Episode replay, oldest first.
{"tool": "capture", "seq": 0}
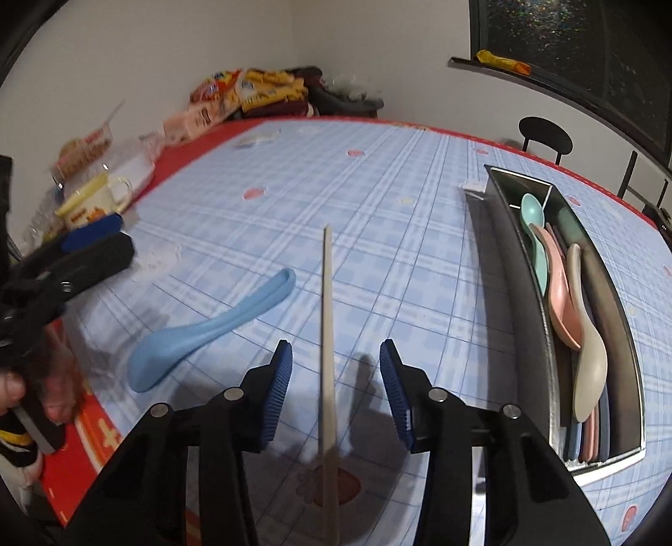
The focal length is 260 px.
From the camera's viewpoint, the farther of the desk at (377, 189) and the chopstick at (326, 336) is the desk.
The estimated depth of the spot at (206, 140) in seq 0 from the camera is 52.0 centimetres.
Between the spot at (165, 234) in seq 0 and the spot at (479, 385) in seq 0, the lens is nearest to the spot at (479, 385) in seq 0.
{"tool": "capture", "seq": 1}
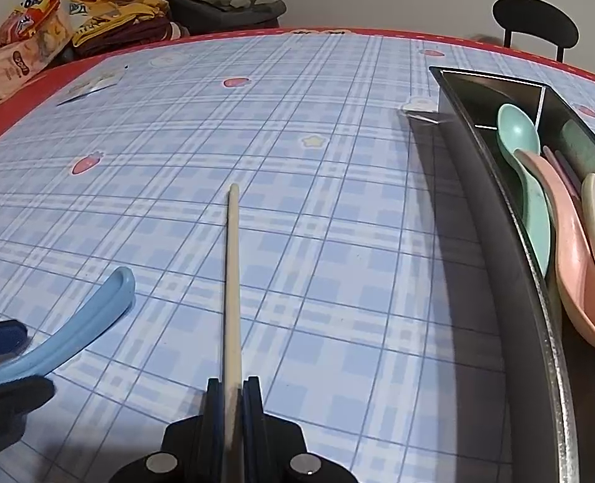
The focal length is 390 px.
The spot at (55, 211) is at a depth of 22.4 centimetres.
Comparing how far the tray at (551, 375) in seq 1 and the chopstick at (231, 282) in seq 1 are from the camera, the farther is the chopstick.
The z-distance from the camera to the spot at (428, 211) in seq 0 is 23.4 centimetres.
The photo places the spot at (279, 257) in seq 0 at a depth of 20.5 centimetres.
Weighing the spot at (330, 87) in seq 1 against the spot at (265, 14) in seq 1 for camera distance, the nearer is the spot at (330, 87) in seq 1.
